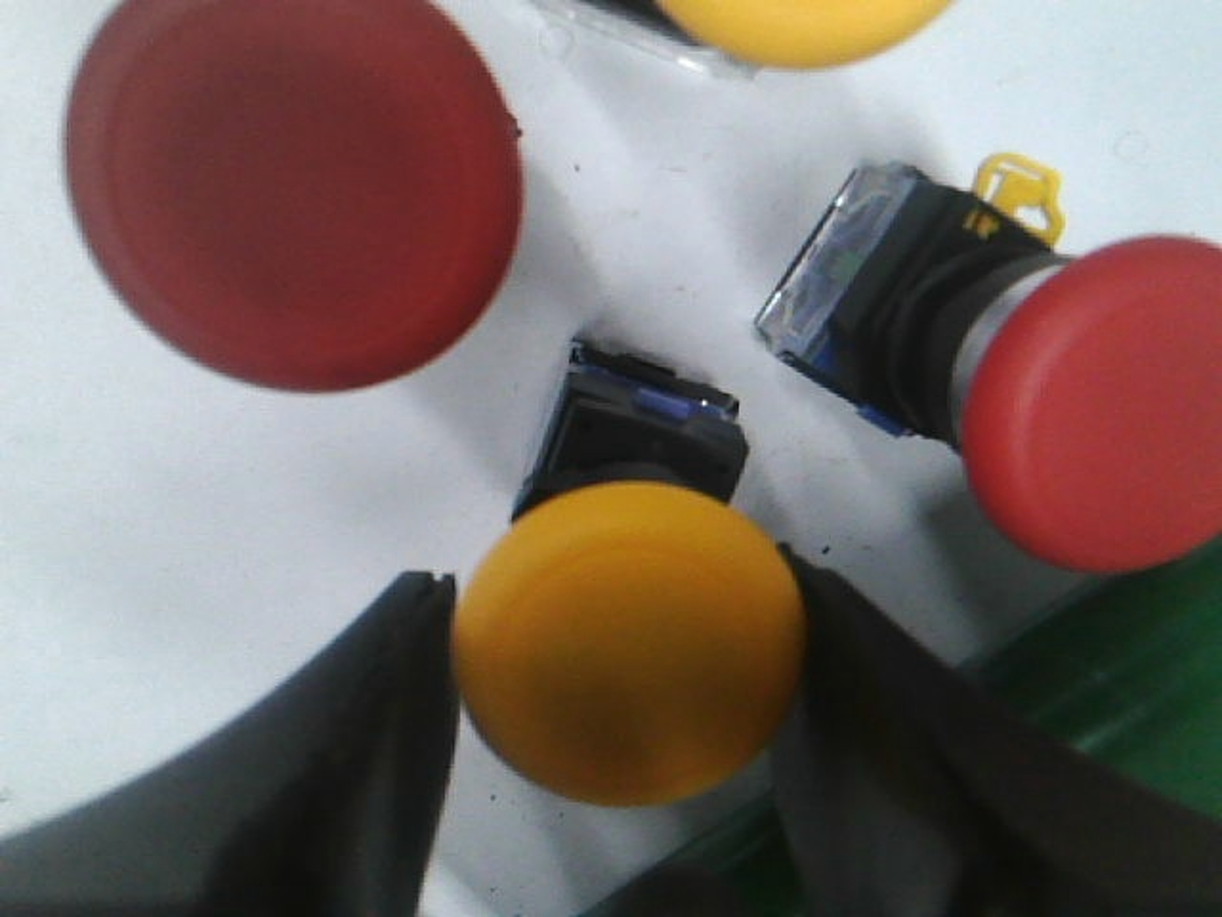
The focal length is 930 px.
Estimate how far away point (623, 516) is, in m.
0.10
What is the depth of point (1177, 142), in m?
0.17
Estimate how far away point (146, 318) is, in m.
0.08
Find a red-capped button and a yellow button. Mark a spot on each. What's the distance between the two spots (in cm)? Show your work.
Red-capped button: at (1093, 419), depth: about 10.1 cm
Yellow button: at (631, 629), depth: about 10.4 cm
Difference across the image: about 5.5 cm
Depth difference = 10.4 - 10.1 = 0.3 cm
Straight-line distance = sqrt(difference across the image^2 + depth difference^2) = sqrt(5.5^2 + 0.3^2) = 5.5 cm
